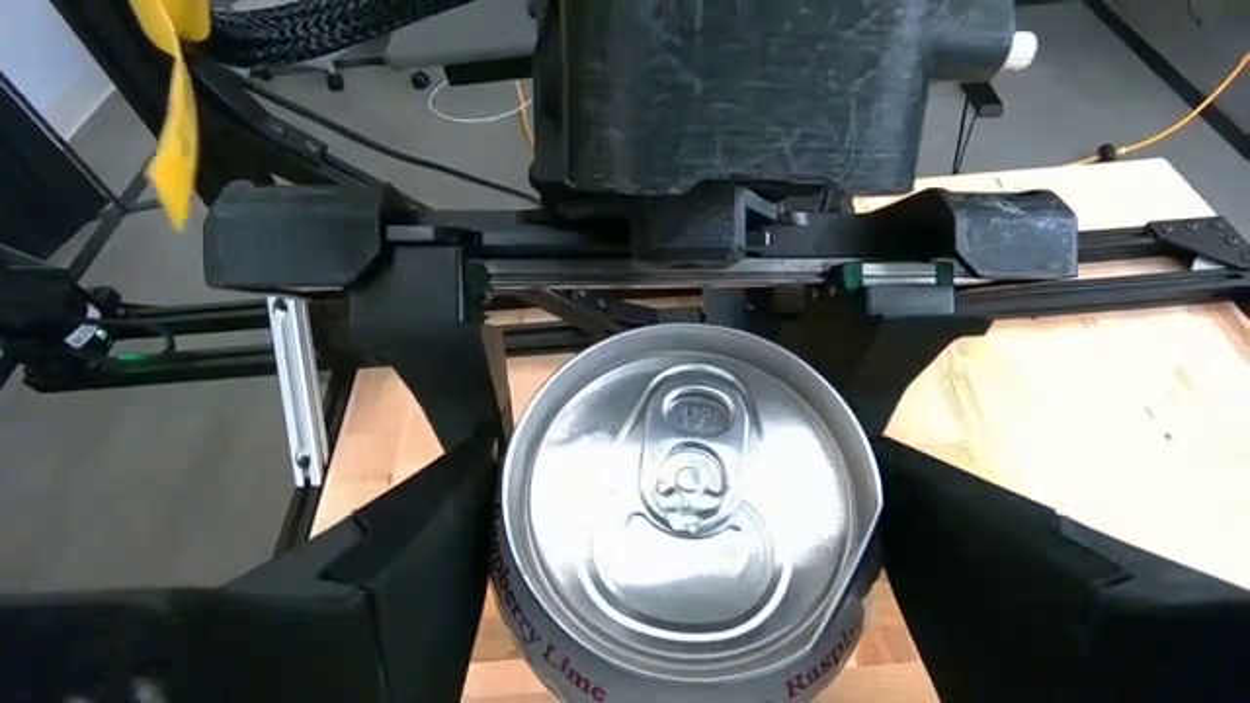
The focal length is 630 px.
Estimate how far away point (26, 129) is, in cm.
188.6
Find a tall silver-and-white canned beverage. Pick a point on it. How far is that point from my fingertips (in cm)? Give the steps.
Where the fingertips would meet: at (698, 458), depth ≈ 10.9 cm
Tall silver-and-white canned beverage: at (692, 487), depth ≈ 8.8 cm
Ahead = object depth − fingertip depth = 8.8 − 10.9 = -2.1 cm
Right of the fingertips ≈ -0.3 cm
Down from the fingertips ≈ 0.0 cm
Distance = √(ahead² + right² + down²) = √((-2.1)² + (-0.3)² + 0.0²) = 2.1 cm
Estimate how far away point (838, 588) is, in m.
0.086
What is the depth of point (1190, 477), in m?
0.423
